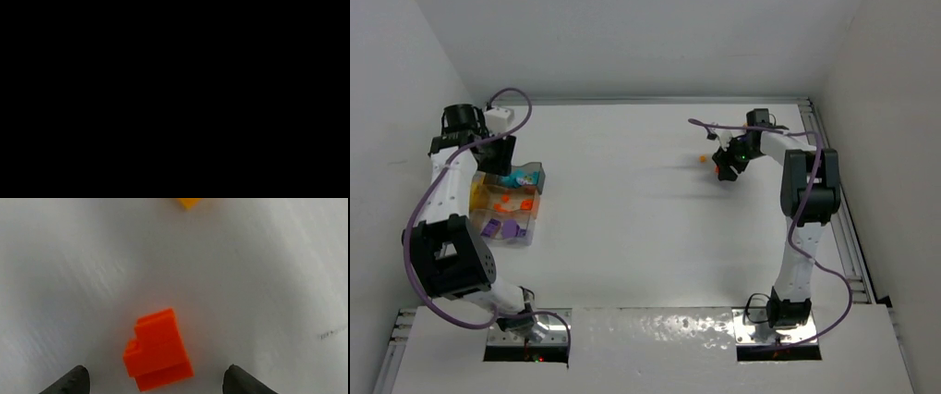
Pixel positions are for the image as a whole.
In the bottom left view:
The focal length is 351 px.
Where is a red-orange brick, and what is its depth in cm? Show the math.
Position in the image: (157, 349)
Opposite edges: (124, 360), (183, 341)
Size in pixels = √((183 − 124)² + (360 − 341)²) = 62 px
Actual size ≈ 2.4 cm
Distance = focal length × actual size ÷ size in pixels = 351 × 2.4 ÷ 62 = 13.6 cm
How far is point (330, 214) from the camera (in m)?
0.134
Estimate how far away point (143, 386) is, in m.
0.144
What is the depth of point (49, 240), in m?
0.138
